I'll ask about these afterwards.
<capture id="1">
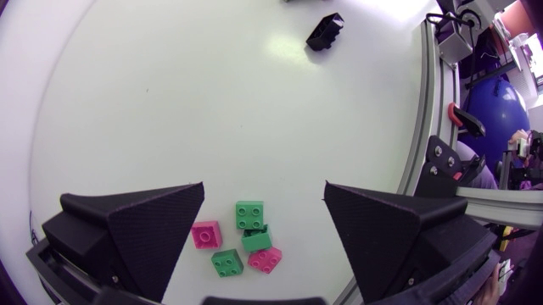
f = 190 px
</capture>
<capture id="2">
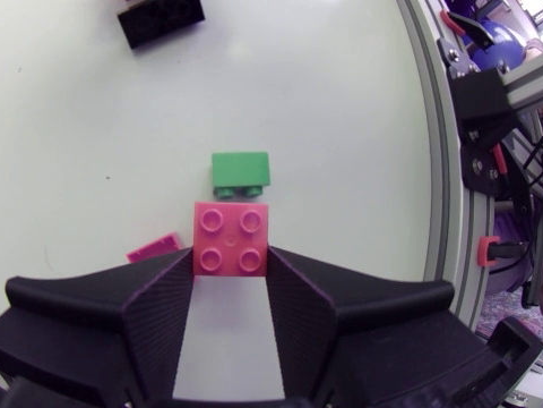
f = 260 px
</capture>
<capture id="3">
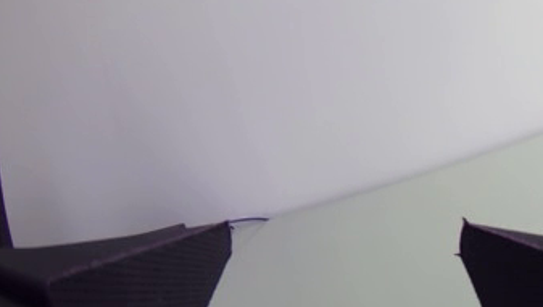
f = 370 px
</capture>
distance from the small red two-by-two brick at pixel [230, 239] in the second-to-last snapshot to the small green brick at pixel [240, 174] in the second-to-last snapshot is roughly 44 mm
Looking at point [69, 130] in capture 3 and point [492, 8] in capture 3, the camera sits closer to point [492, 8] in capture 3.
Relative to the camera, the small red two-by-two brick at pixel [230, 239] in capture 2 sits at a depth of 106 mm.
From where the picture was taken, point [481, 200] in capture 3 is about 512 mm away.
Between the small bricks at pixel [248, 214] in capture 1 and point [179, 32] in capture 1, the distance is 292 mm.
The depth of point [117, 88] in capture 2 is 149 mm.
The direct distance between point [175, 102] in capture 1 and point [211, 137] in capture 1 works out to 76 mm.
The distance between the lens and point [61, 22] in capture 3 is 891 mm.
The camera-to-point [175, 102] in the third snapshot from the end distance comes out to 247 mm.
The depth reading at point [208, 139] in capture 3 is 858 mm.
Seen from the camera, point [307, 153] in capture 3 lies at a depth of 807 mm.
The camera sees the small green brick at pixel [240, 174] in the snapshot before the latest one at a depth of 137 mm.
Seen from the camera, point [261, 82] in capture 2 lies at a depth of 176 mm.
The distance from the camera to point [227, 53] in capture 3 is 798 mm.
